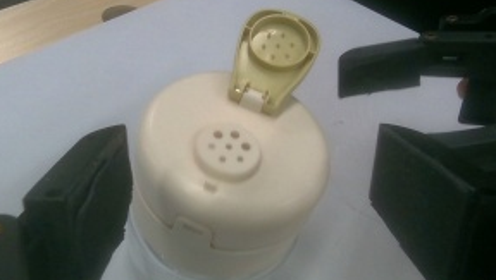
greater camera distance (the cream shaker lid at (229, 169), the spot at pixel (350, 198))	spot at pixel (350, 198)
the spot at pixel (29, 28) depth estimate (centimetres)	35.4
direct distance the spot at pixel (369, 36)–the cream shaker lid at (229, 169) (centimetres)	37.8
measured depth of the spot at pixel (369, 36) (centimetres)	44.9
